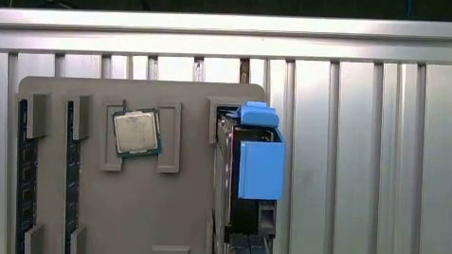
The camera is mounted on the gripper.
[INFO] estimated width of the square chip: 36 mm
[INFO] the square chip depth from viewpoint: 305 mm
